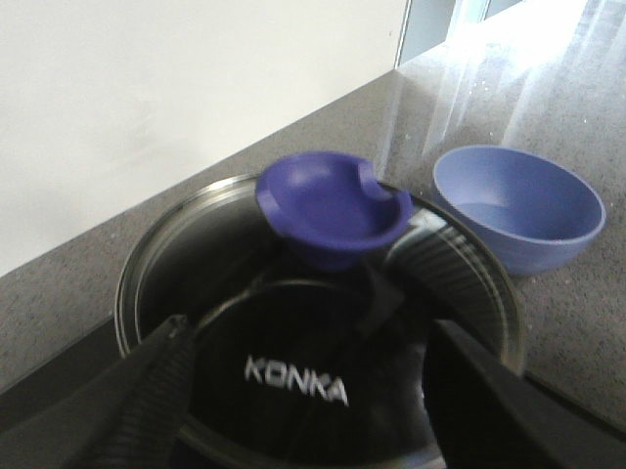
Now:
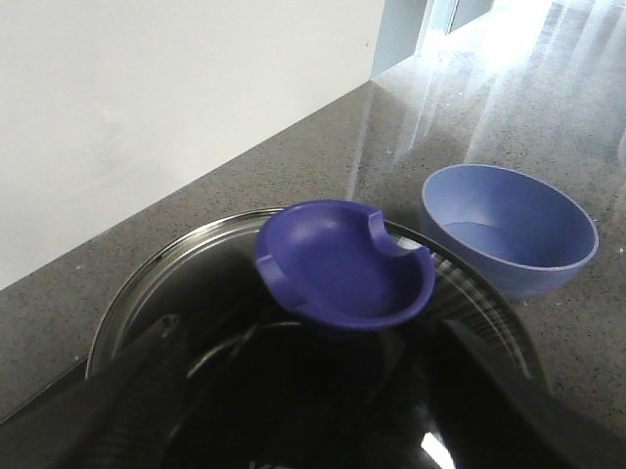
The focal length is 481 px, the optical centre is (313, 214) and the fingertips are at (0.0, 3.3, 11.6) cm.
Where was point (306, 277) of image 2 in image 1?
[301, 212]
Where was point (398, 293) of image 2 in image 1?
[381, 228]
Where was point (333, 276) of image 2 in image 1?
[325, 214]
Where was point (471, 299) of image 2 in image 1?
[461, 253]
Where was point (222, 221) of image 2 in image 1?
[237, 179]
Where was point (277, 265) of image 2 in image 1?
[277, 201]
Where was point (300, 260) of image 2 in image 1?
[298, 201]
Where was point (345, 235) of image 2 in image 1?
[338, 183]
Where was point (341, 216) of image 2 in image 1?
[335, 166]
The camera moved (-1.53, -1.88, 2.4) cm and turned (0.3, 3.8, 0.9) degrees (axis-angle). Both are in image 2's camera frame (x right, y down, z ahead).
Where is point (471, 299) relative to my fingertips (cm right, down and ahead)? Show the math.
Same point in image 1: (461, 253)
Lens distortion: small
Corrected for the turn = (461, 253) rotated by (-0.3, -3.8, -0.9) degrees = (427, 253)
Parallax in y = 253 - 299 = -46 px
Pixels from centre = 253 - 214 = 39 px
Depth = (focal length × move down - pixels from centre × move ahead) / parallax = (481 × (-1.88) - 39 × 2.4) / (-46) = (-904.28 - 93.6) / (-46) = -997.88 / (-46) = 21.7 cm
Right of the camera = (x - centre x) × depth / focal length = (471 - 313) × 21.7 / 481 = 7.1 cm
Down from the camera = (y - centre y) × depth / focal length = (299 - 214) × 21.7 / 481 = 3.8 cm
Offset = (right, down, depth) - fingertips = (7.1, 3.8, 21.7) - (0.0, 3.3, 11.6) = (7.1, 0.5, 10.1) cm
Would the fingertips close on that exact spot? no
